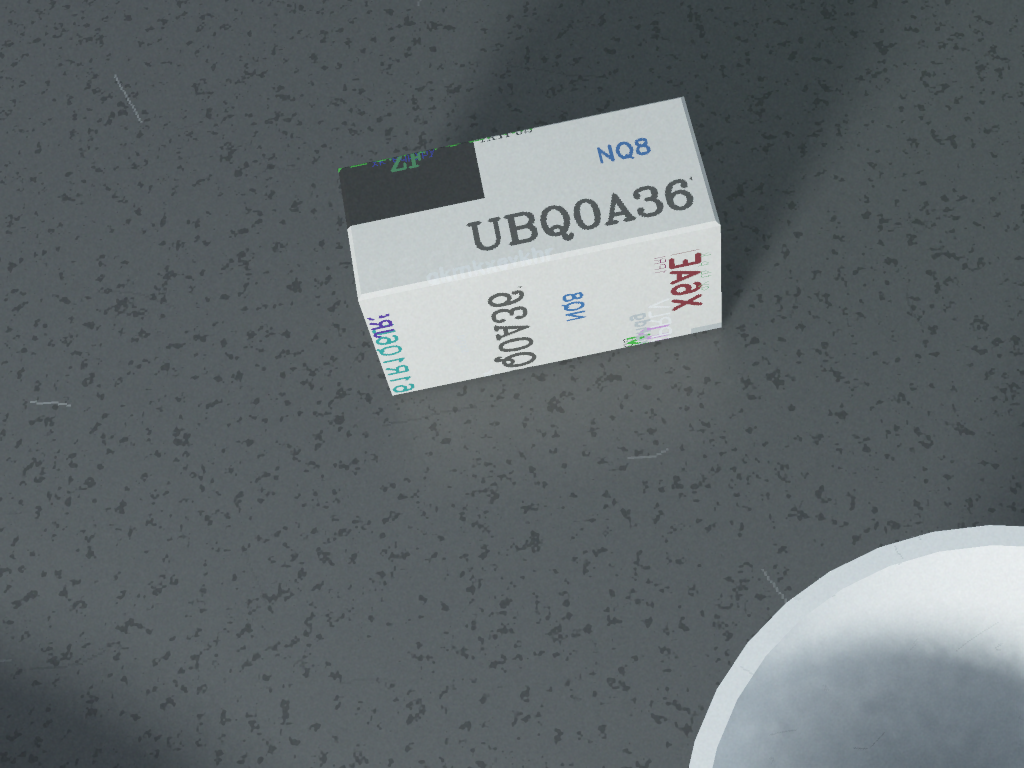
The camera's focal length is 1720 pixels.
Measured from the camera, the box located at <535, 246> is 33 cm away.
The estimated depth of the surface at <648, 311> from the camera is 35 cm.
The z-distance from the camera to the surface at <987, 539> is 23 cm.
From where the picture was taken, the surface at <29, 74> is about 42 cm away.
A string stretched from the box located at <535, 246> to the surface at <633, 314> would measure 3 cm.
